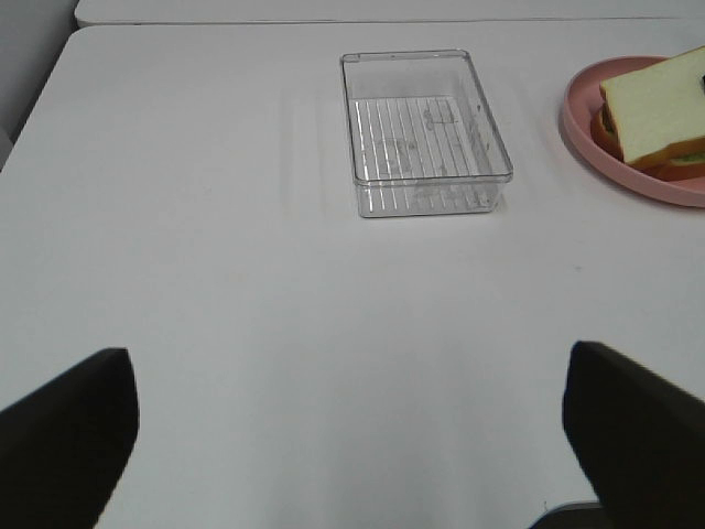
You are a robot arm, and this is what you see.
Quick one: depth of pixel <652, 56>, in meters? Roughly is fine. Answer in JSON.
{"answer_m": 0.59}
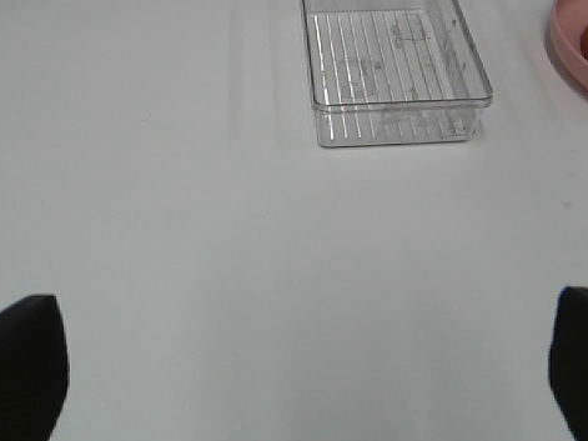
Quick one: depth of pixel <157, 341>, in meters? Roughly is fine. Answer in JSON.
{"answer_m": 0.38}
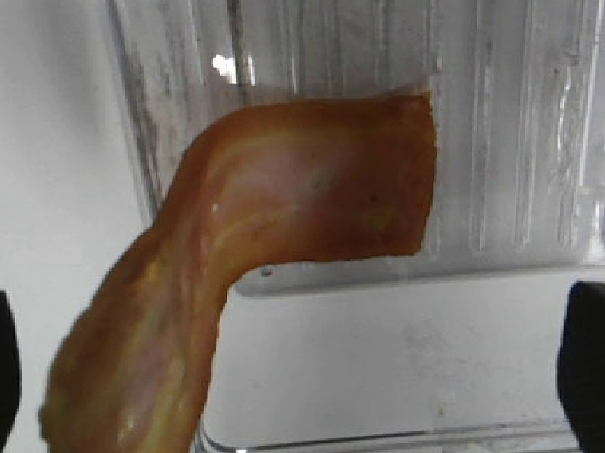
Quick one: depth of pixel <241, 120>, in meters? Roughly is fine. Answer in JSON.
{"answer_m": 0.16}
